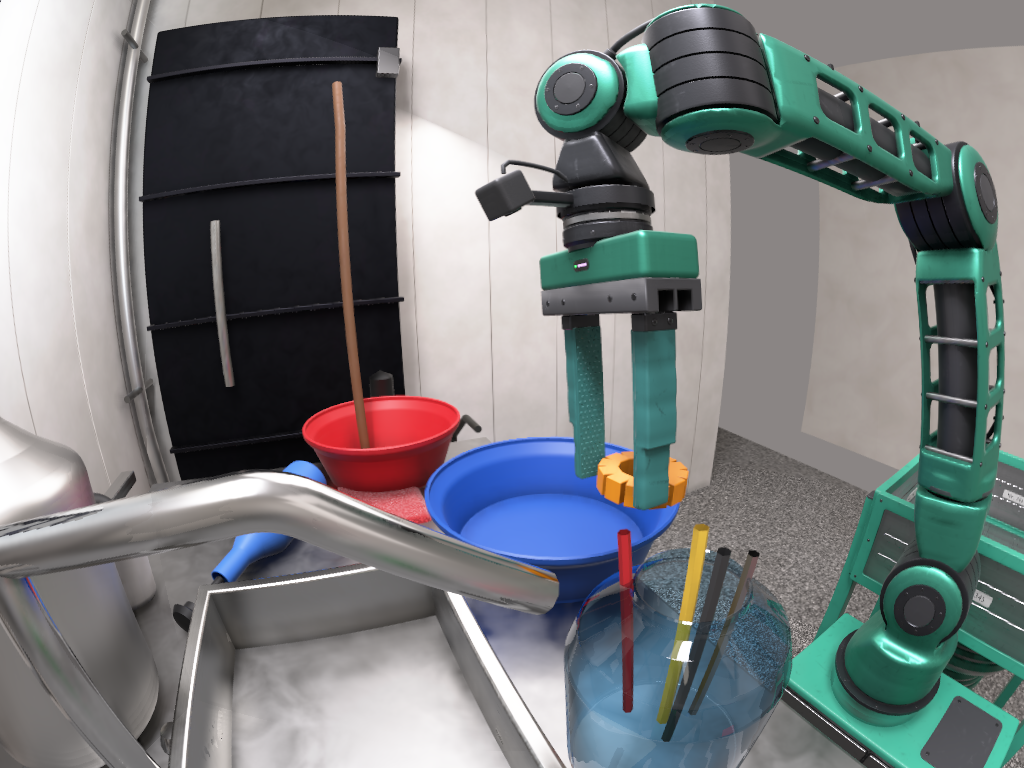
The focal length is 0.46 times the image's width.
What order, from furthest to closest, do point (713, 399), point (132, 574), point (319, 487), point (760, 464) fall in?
point (760, 464) → point (713, 399) → point (132, 574) → point (319, 487)

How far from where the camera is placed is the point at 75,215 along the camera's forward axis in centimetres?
81.5

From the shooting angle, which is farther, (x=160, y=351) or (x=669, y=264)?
(x=160, y=351)

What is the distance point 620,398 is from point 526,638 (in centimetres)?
176.1

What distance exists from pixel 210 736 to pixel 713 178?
2.691 metres

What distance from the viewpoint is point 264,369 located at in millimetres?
1325

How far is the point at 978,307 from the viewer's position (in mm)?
278

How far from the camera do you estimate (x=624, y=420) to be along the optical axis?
224.2 centimetres

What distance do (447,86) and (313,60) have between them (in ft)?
1.888

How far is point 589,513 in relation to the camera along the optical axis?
0.818 metres

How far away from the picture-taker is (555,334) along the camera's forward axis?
1974 millimetres

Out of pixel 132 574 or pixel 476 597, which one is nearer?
pixel 476 597

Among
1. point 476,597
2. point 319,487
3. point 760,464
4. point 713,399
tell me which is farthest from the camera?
point 760,464

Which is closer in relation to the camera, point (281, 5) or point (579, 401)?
point (579, 401)

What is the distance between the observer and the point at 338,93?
2.930 feet

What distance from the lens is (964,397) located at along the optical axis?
31.9 cm

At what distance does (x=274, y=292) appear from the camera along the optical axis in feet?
4.216

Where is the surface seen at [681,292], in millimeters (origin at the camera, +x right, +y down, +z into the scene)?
(105, -57, 272)

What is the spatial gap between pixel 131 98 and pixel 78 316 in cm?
77.3

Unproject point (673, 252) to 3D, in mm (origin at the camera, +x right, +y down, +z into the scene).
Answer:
(94, -77, 255)

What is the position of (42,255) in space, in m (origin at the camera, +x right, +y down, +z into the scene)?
(-1.109, -0.303, 0.672)

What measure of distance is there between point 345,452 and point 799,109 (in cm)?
83.6

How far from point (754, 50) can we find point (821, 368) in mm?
3761
